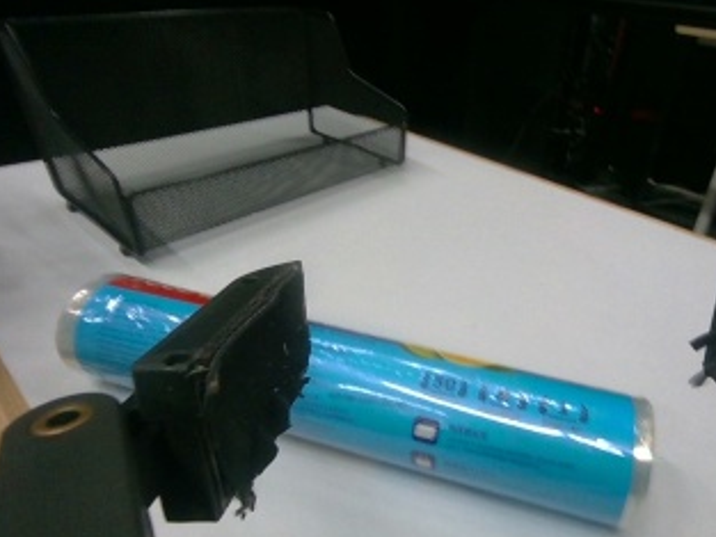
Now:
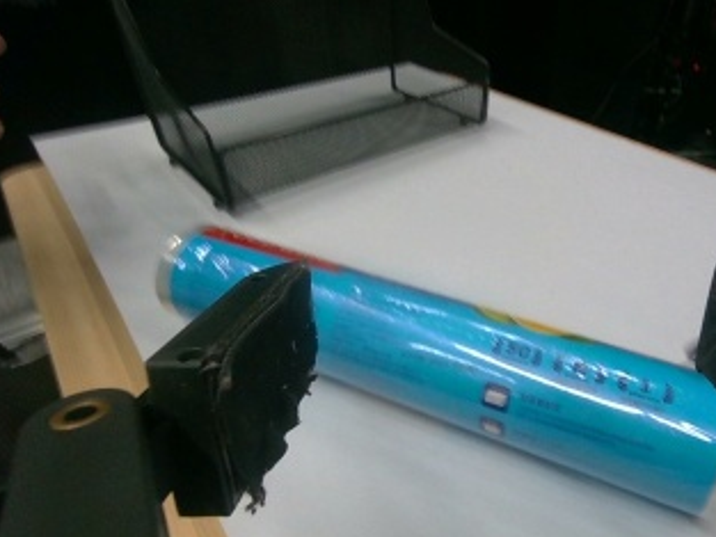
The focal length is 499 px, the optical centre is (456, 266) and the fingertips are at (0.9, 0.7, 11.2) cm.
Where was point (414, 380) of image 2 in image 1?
[343, 421]
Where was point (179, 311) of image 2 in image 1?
[84, 368]
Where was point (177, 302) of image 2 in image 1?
[82, 358]
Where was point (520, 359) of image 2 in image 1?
[447, 392]
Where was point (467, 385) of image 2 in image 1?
[398, 421]
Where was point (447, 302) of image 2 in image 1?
[374, 341]
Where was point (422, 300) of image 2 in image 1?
[349, 341]
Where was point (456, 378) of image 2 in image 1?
[386, 415]
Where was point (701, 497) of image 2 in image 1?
[617, 507]
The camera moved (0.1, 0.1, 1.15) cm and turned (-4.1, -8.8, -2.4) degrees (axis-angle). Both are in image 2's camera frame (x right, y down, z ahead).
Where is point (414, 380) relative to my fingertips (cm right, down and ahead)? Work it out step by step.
Match in image 1: (343, 421)
Lens distortion: small
Without the rotation = (343, 421) rotated by (4.1, 8.8, 2.4) degrees = (417, 376)
Parallax in y = 376 − 380 = -4 px, too small to triangulate
Estimated depth ≈ 23.2 cm
Right of the camera = (x − centre x) × depth ÷ focal length = (414 − 456) × 23.2 ÷ 499 = -2.0 cm
Down from the camera = (y − centre y) × depth ÷ focal length = (380 − 266) × 23.2 ÷ 499 = 5.3 cm
From the fingertips = (right, down, depth) − fingertips = (-2.0, 5.3, 23.2) − (0.9, 0.7, 11.2) = (-2.9, 4.6, 12.0) cm
Is that point where the fingertips would close? no
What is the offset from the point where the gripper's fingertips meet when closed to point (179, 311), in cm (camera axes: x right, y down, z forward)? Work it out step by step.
Match in image 1: (84, 368)
Lens distortion: small, but the point shifts too little to triangulate reliably
Estimated depth ≈ 28.2 cm
Right of the camera ≈ -15.8 cm
Down from the camera ≈ 2.6 cm
From the fingertips = (right, down, depth) − fingertips = (-15.8, 2.6, 28.2) − (0.9, 0.7, 11.2) = (-16.7, 1.9, 17.0) cm
Is that point where the fingertips would close? no
